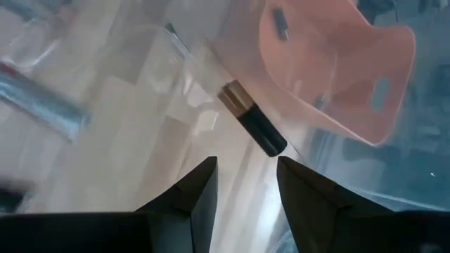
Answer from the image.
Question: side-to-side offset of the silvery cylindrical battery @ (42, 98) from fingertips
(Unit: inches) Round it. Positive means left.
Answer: 8

